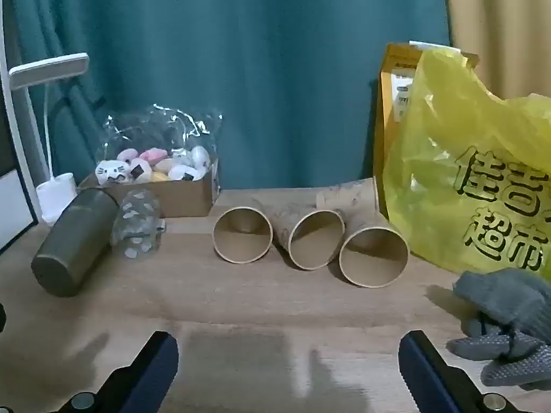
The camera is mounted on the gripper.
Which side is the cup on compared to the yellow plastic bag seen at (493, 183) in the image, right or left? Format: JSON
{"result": "left"}
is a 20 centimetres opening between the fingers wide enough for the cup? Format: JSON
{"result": true}
